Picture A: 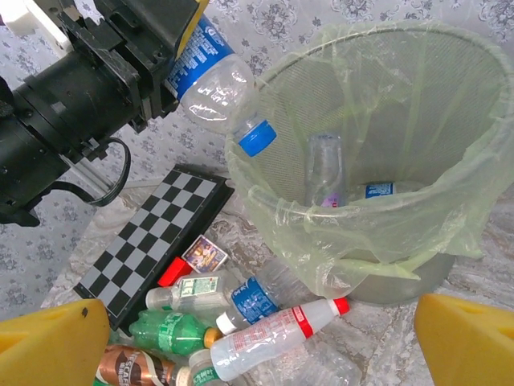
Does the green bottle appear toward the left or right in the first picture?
left
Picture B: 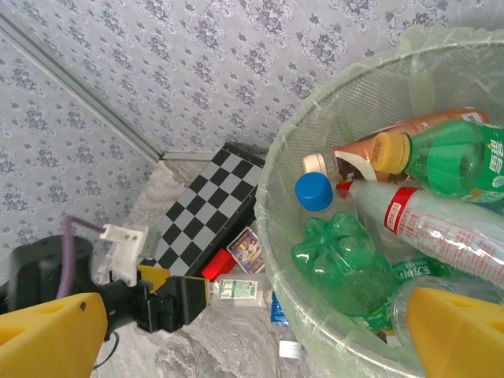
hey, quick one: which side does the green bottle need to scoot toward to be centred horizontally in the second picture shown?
left
